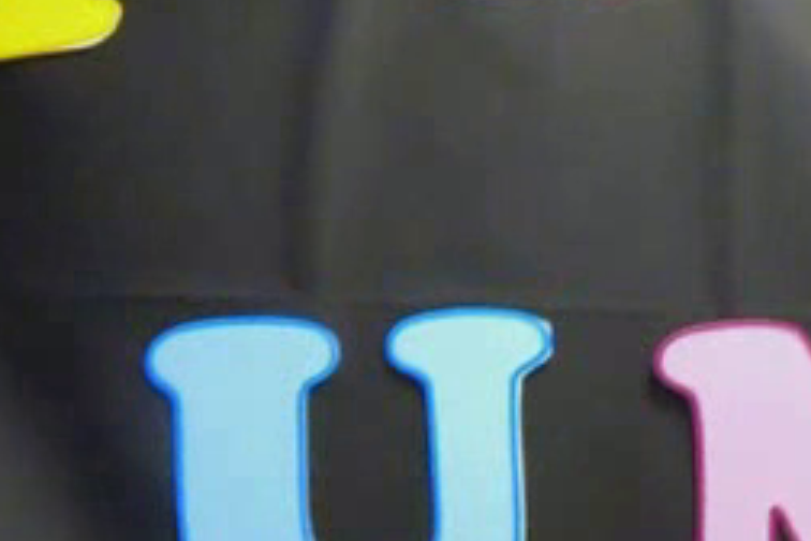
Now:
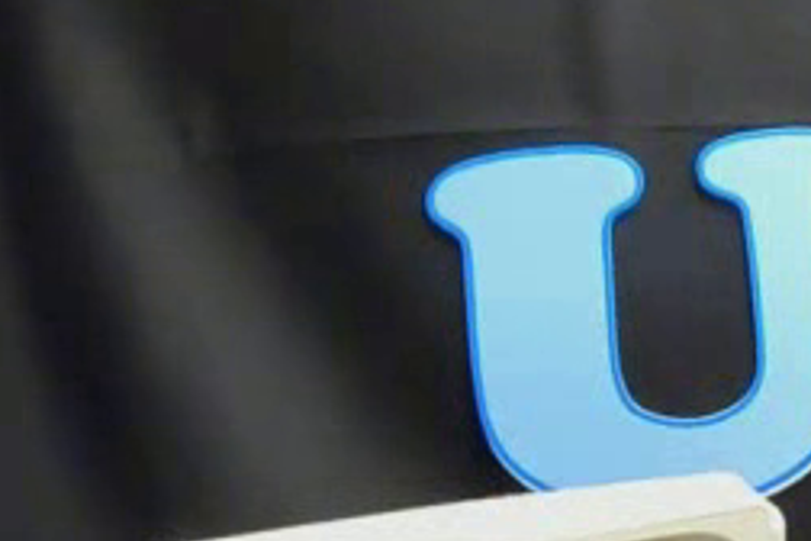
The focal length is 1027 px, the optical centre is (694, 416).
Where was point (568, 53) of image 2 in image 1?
[283, 224]
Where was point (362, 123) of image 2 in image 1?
[97, 280]
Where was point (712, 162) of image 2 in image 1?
[403, 340]
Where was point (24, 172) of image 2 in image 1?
out of view
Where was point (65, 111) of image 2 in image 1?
out of view
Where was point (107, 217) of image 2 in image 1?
out of view
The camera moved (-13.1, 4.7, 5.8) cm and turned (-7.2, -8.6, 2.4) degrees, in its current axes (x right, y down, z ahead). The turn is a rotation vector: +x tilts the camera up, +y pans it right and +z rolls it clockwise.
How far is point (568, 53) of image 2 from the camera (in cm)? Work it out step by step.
Match in image 1: (283, 224)
Lens distortion: too large to triangulate
Depth: about 74.3 cm
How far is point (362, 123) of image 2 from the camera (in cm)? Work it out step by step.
Match in image 1: (97, 280)
Lens distortion: too large to triangulate
Depth: about 74.6 cm
